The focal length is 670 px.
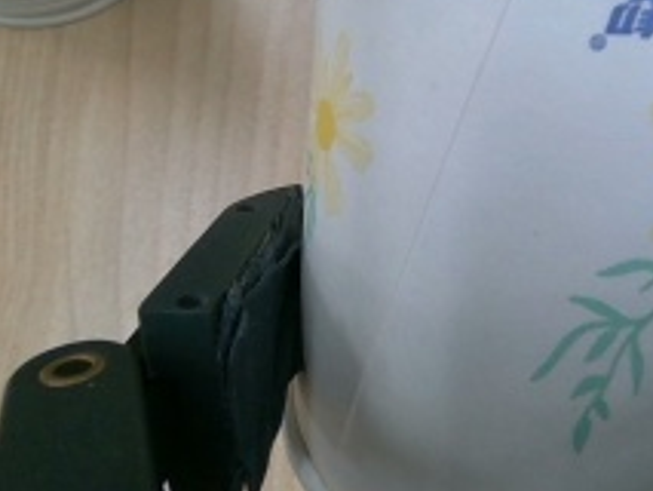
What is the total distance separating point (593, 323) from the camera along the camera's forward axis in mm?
59

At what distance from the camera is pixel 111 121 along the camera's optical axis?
0.179 meters

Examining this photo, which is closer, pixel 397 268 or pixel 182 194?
pixel 397 268

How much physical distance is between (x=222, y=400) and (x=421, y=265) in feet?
0.080

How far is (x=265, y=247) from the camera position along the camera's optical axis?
84 millimetres

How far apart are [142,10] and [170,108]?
2.7 centimetres

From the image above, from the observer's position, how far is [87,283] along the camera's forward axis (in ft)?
0.577

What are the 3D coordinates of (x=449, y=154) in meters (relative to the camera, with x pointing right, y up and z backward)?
(0.011, 0.008, -0.059)

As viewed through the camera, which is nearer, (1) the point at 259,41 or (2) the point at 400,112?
(2) the point at 400,112

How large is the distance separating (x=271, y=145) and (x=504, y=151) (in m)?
0.122

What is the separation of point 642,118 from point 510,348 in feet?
0.080

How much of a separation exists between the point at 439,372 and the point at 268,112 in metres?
0.123

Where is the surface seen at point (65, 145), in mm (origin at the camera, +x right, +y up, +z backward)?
(-64, 25, -179)

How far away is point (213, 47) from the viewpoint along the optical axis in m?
0.178

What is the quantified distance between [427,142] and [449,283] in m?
0.013

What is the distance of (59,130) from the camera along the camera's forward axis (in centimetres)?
18.0

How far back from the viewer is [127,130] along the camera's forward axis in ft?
0.584

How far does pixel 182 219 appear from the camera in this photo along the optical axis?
17.5cm

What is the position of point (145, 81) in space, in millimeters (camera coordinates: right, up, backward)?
(-45, 42, -179)

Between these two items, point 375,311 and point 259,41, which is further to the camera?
point 259,41

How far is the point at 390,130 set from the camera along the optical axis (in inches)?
2.47
